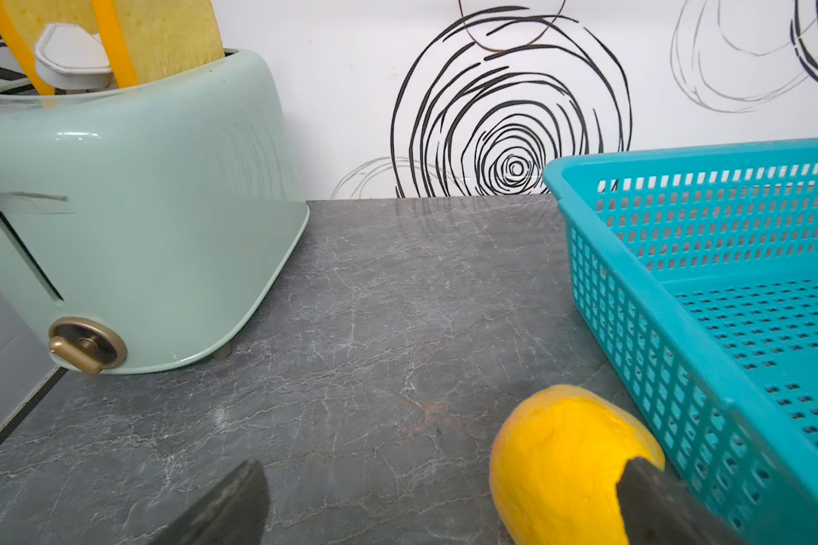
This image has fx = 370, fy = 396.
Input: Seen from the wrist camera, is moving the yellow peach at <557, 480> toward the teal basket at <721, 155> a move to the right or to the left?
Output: right
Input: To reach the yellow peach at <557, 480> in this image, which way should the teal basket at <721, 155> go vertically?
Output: down
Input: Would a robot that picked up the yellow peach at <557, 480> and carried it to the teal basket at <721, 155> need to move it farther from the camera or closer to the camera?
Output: farther
